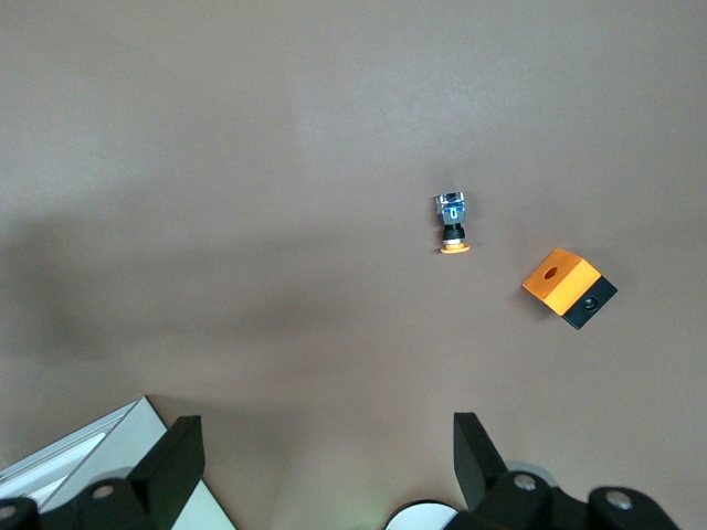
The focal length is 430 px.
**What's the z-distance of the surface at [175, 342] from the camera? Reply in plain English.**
62.8 centimeters.

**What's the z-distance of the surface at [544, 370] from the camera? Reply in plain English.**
63.9 centimeters.

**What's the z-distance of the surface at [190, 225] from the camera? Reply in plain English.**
58.6 centimeters.

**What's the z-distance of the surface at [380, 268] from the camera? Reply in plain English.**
60.1 centimeters.

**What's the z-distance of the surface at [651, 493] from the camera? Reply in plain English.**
69.3 centimeters.

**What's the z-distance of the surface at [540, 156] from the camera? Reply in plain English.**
56.3 centimeters.

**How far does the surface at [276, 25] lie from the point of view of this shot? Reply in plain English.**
Somewhere near 52.4 centimeters.

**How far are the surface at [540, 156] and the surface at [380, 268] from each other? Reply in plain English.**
~26.0 centimeters

